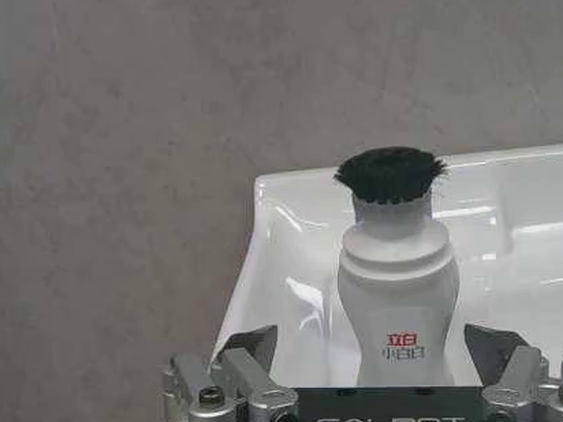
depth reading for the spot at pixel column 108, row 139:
49.3 cm
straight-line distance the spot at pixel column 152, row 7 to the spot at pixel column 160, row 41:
2.7 cm
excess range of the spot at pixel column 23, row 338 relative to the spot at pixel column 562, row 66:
11.7 cm
